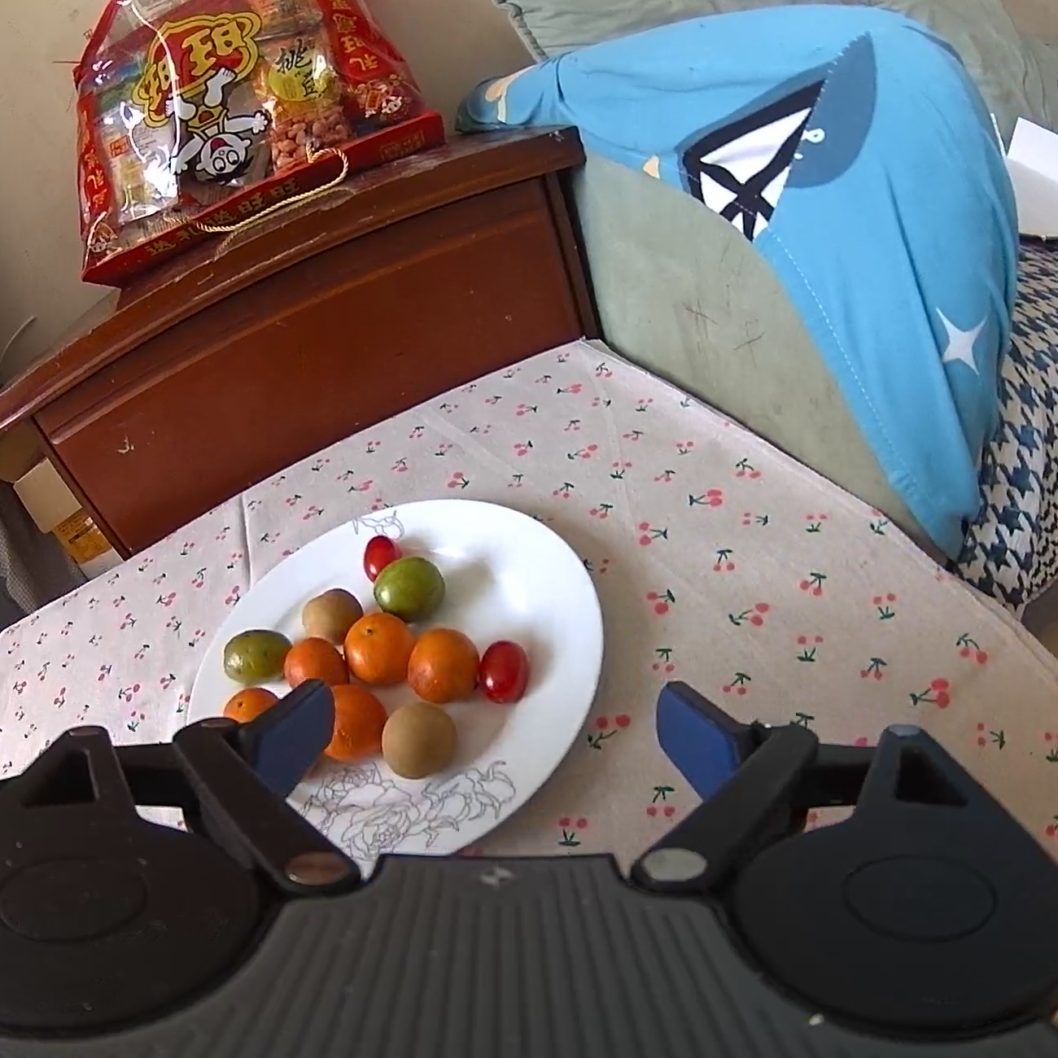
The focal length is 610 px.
Is the width of the cherry tomato near 504,666 over 3.5 cm?
No.

Toward the plate near 513,582, how far does the cherry tomato near 504,666 need to go in each camera direction: left/right, up/down, forward/back? In centimeters, please. Count right and down and forward as positive.
(0.5, -3.0, 4.8)

